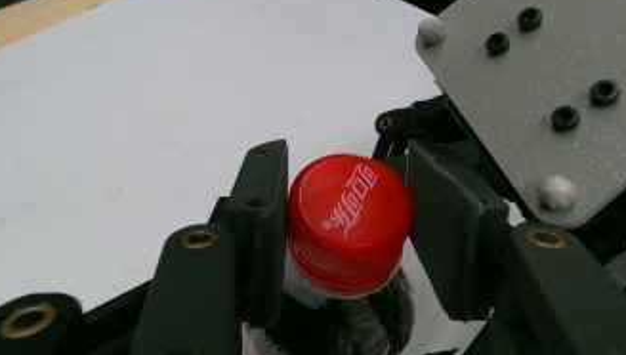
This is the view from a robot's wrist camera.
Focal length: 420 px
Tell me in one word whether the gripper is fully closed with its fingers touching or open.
Open
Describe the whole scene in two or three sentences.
A black two-fingered gripper is positioned around the red cap of a bottle with dark contents, seen from above. Behind it is a plain white surface with a strip of wood at the upper left. A grey plate with black fasteners and small pale balls is at the upper right.
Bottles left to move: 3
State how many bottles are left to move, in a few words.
3 bottles
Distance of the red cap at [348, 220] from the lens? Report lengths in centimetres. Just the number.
10.2
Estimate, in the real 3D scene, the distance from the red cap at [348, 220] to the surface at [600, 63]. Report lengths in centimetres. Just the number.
6.1
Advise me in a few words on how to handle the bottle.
Grip it firmly and keep it upright.
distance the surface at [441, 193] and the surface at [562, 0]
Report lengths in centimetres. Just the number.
4.5
